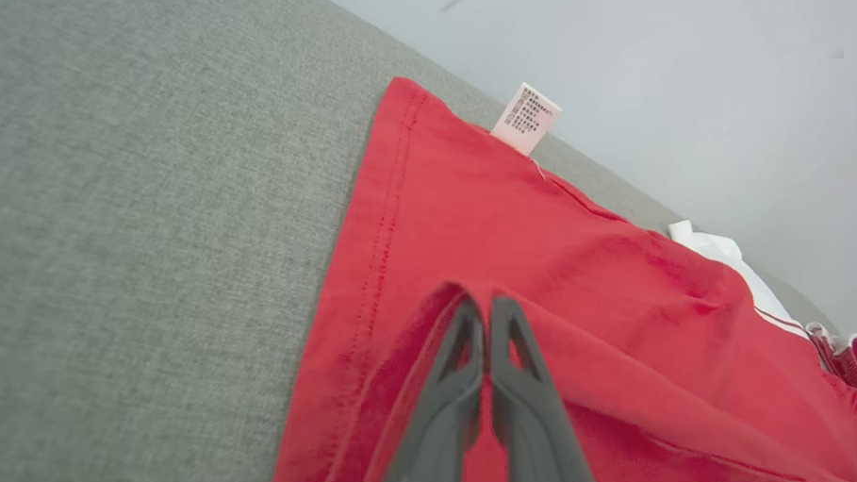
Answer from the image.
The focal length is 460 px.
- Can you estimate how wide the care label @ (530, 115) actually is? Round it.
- Roughly 2 centimeters.
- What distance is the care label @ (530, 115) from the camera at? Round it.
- Looks like 23 centimeters.
